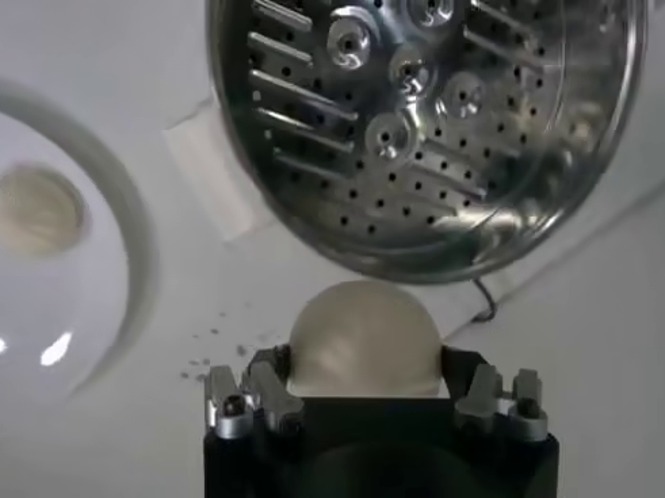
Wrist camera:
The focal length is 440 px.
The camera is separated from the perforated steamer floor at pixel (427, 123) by 35.4 cm.
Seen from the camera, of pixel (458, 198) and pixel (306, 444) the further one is pixel (458, 198).
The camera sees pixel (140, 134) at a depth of 44.5 cm.
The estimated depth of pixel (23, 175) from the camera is 41.9 cm.
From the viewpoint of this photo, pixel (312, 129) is 34.0 cm away.
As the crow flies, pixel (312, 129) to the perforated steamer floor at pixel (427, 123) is 9.3 cm.
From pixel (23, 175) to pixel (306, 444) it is 41.6 cm.
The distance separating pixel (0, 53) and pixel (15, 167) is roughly 10.0 cm.
